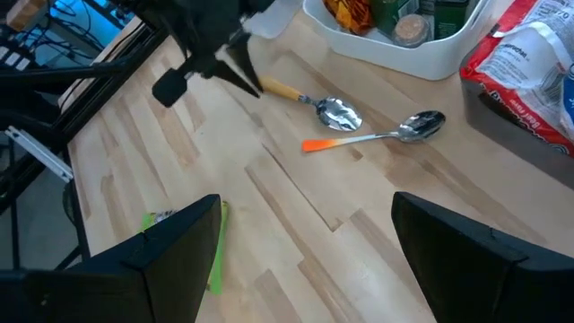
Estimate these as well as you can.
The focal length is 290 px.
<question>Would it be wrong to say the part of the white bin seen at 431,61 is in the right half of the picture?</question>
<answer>no</answer>
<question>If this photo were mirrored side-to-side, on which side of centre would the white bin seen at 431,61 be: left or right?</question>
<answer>left</answer>
